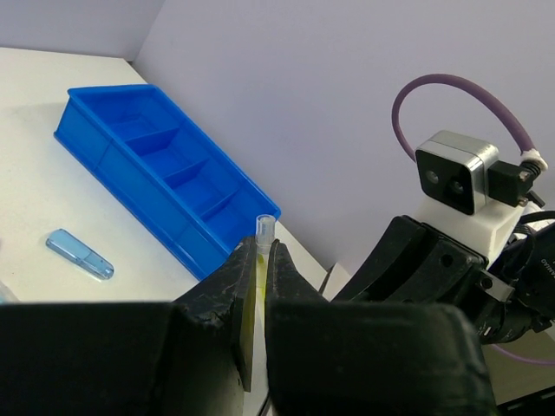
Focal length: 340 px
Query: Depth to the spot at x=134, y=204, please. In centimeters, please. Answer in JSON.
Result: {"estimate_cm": 50.9}
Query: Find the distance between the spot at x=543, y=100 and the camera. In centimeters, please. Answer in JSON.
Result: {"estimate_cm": 58.2}
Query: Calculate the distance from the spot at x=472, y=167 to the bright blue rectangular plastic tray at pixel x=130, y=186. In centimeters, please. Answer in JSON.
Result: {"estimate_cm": 44.9}
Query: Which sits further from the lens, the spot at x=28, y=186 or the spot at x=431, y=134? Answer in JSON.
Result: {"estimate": "spot at x=431, y=134"}
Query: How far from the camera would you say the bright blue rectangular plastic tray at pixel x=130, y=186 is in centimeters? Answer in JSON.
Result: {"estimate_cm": 49.8}
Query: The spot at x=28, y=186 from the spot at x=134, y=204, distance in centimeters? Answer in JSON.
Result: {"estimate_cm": 13.3}
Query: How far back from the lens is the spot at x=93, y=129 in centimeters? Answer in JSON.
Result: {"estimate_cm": 48.1}
